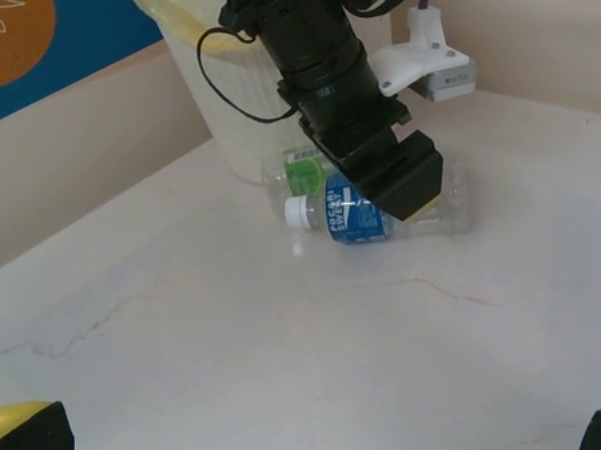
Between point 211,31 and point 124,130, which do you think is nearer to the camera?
point 211,31

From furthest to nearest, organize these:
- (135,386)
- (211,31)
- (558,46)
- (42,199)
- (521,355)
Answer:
1. (42,199)
2. (558,46)
3. (211,31)
4. (135,386)
5. (521,355)

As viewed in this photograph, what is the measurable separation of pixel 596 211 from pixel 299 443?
309 mm

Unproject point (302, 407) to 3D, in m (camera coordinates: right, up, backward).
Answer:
(0.002, -0.128, -0.362)

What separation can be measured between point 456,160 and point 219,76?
0.817 ft

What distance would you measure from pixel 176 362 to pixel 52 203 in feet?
1.205

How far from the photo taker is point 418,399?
1.126 ft

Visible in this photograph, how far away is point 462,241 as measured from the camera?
448 millimetres

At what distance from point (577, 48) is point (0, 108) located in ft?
2.084

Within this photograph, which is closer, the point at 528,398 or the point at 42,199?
the point at 528,398

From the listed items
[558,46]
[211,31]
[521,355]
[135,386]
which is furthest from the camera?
[558,46]

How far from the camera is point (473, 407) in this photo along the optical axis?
32.9cm

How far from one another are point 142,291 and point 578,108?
49.6cm

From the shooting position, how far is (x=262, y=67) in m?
0.482

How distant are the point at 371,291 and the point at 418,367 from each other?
3.34 inches

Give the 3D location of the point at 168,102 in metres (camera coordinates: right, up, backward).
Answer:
(-0.181, 0.169, -0.735)

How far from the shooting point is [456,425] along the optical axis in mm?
323

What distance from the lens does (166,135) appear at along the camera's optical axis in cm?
74.9

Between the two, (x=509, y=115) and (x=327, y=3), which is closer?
(x=327, y=3)

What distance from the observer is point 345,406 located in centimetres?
35.4

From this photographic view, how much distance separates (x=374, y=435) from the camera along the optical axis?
0.332 metres

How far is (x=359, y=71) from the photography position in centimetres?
33.9

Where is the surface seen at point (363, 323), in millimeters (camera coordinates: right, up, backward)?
(50, -77, -407)
